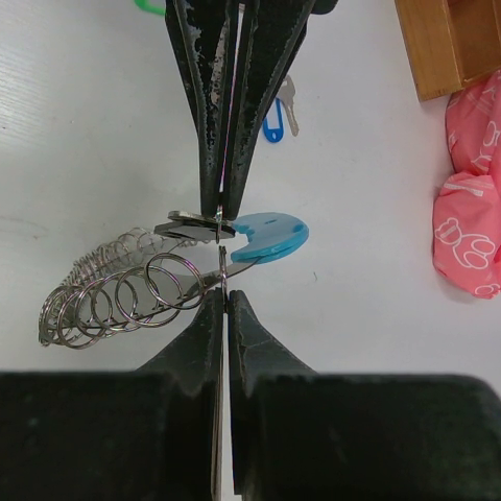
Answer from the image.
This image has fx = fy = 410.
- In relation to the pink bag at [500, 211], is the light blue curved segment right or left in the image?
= left
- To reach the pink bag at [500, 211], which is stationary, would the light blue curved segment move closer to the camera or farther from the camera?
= farther
